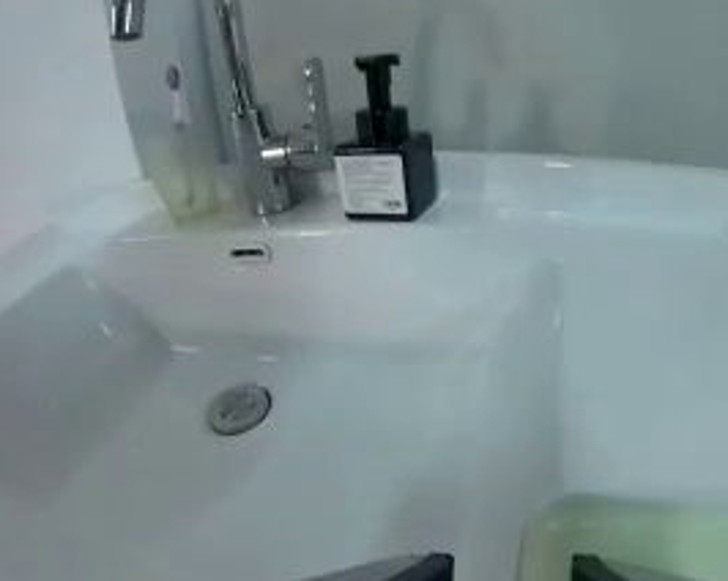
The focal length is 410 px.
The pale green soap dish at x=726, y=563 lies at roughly 80 mm from the camera.
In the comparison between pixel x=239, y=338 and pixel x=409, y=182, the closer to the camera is pixel x=409, y=182.
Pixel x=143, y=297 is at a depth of 537 mm.
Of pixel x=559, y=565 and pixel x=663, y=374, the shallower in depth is pixel x=559, y=565.
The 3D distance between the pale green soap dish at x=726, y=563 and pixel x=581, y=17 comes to 552 mm.
